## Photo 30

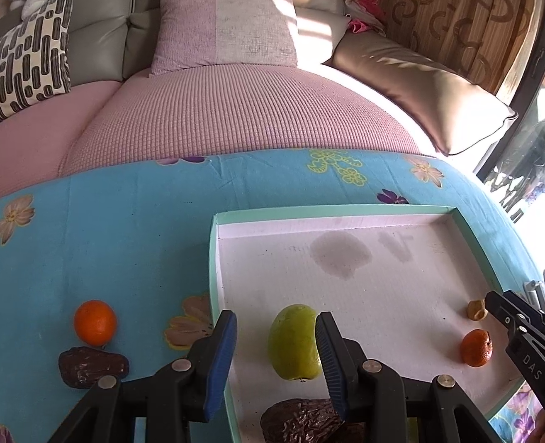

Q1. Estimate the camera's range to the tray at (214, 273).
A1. 170 mm

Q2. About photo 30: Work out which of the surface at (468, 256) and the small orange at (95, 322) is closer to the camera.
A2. The small orange at (95, 322)

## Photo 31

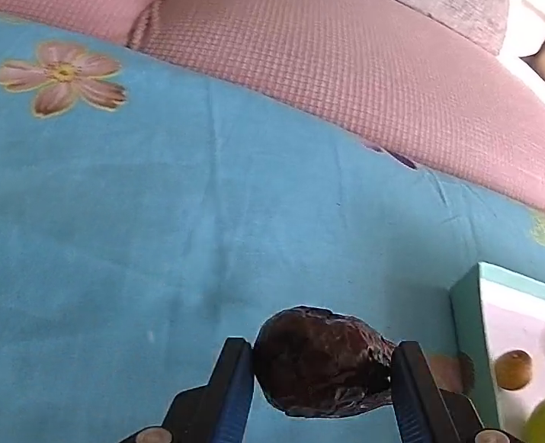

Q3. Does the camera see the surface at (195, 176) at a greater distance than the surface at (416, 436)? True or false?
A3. True

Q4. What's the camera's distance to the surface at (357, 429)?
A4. 203 mm

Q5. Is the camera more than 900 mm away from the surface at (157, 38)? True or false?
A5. False

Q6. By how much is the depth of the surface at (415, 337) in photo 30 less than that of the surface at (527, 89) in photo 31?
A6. 452 mm

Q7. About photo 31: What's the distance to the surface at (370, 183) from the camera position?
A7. 325 mm

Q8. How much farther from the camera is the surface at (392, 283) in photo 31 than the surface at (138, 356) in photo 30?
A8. 127 mm

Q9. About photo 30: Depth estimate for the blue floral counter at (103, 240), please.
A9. 205 mm

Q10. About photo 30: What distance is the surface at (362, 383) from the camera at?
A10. 66 mm

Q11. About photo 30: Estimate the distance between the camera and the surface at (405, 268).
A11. 227 mm

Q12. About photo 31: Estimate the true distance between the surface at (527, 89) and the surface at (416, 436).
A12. 702 mm

